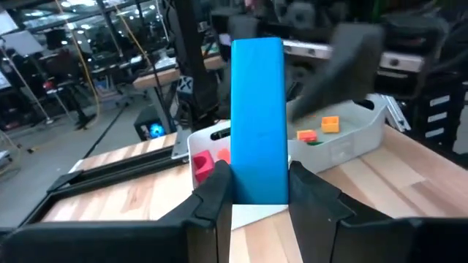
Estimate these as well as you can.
Query: How far does the camera sit from the blue oblong block in inches? No need to be exact.
Result: About 4 inches.
Query: Width of the blue oblong block please. Report lengths in inches. No need to be exact.
Result: About 1 inch.
Query: What would a ruler say the blue oblong block is, lengthwise in inches? No need to be exact.
Result: About 3 inches.
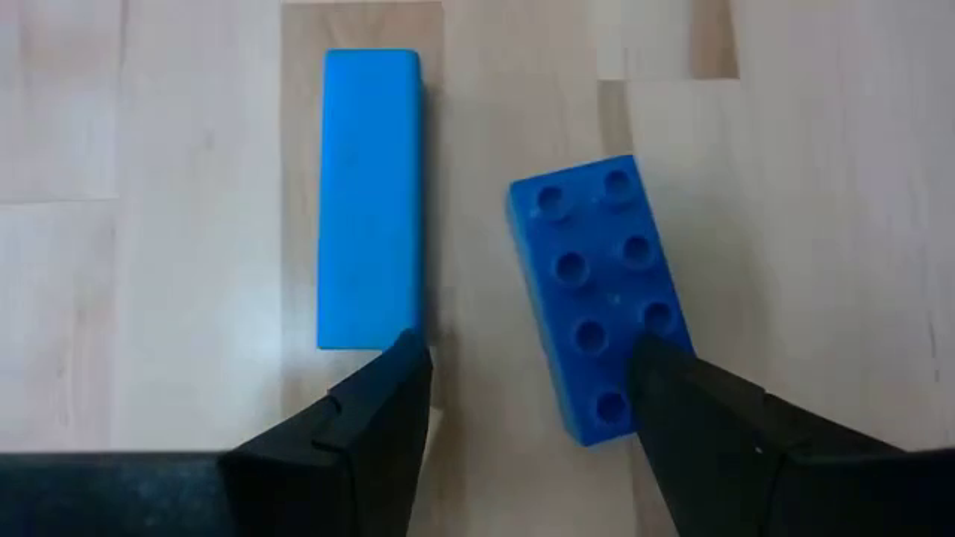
Query: How far does the camera sit from the smooth blue block in inches? No need to be exact.
Result: About 5 inches.
Query: Width of the smooth blue block please. Report lengths in inches. No need to be exact.
Result: About 1 inch.
Query: What would a ruler say the smooth blue block is, lengthwise in inches? No need to be exact.
Result: About 3 inches.
